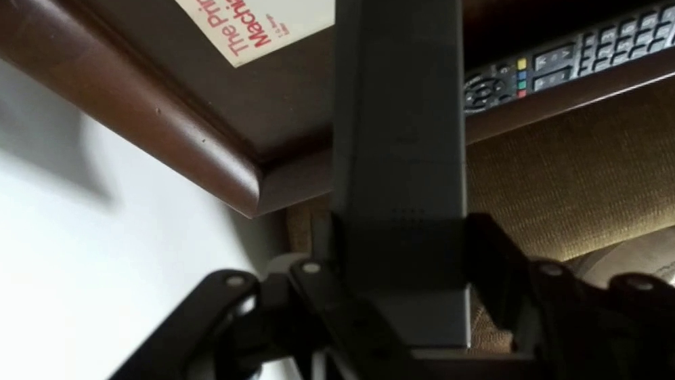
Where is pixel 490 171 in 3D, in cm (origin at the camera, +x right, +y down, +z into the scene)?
(15.3, -1.9, 51.1)

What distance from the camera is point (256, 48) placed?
0.898 ft

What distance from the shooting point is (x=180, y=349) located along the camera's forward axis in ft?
0.304

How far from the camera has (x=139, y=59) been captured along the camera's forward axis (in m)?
0.268

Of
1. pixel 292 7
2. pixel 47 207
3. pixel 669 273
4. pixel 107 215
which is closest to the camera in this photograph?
pixel 292 7

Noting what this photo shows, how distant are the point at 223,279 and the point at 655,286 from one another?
0.101 meters

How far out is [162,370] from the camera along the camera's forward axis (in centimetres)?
8.8

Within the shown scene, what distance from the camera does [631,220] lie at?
519mm

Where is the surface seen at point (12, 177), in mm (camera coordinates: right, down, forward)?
(-233, -9, 343)

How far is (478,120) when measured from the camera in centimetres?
33.8

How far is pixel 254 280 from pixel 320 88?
21.7cm

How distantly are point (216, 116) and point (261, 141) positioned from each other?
0.142 feet

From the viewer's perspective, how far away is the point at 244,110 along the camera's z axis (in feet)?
1.072

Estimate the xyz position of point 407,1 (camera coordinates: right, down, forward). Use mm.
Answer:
(23, -63, 168)

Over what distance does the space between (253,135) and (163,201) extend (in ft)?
0.578

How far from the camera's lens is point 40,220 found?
0.361m

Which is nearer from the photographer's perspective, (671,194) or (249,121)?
(249,121)

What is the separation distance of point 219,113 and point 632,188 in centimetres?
40.3

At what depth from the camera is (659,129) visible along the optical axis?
18.74 inches

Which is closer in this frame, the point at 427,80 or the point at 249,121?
the point at 427,80

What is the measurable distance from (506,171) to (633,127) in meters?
0.117

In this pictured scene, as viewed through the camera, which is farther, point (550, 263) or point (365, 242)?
point (365, 242)

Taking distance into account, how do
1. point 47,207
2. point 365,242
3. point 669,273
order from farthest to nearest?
1. point 669,273
2. point 47,207
3. point 365,242
